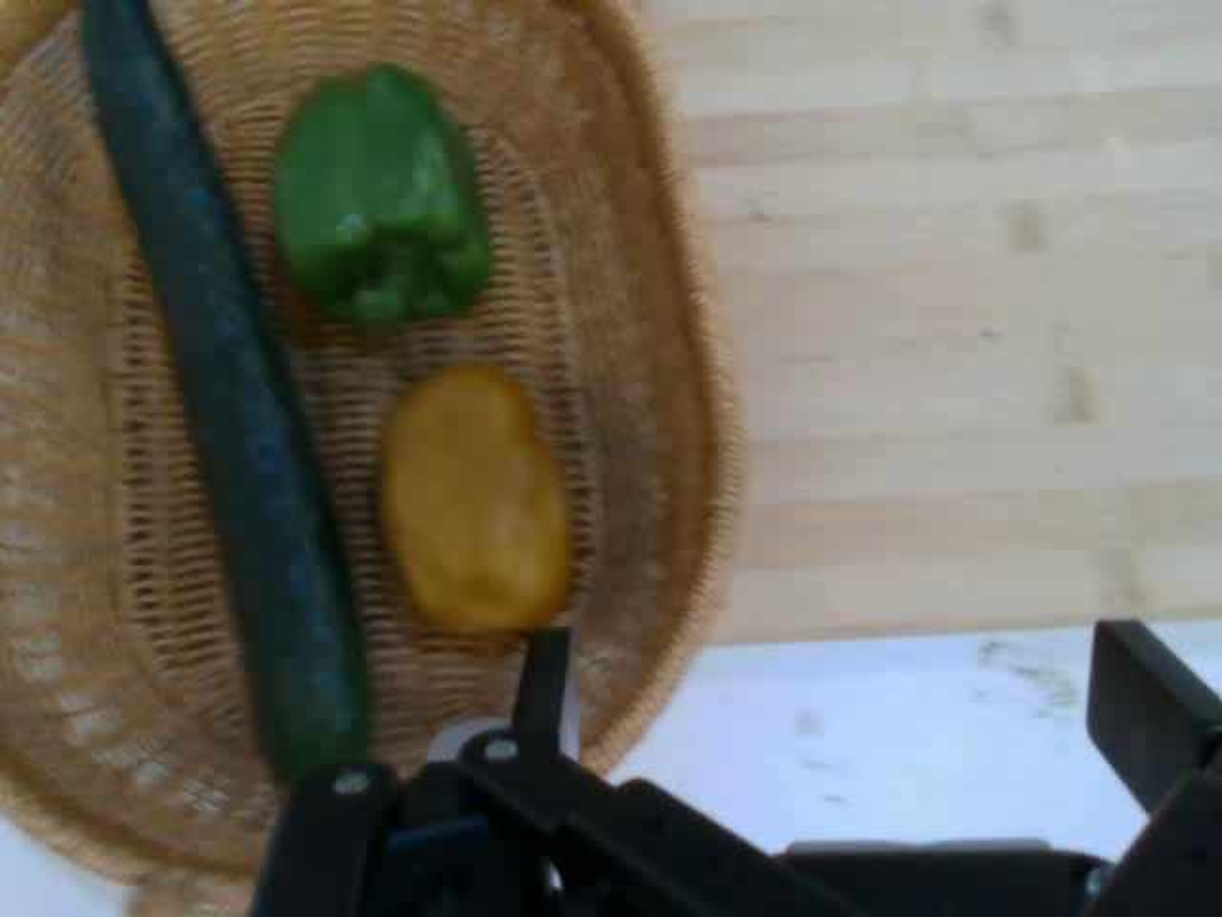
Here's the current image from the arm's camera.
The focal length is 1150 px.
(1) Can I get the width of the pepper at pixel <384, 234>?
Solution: About 69 mm.
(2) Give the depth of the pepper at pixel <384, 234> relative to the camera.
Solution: About 377 mm.
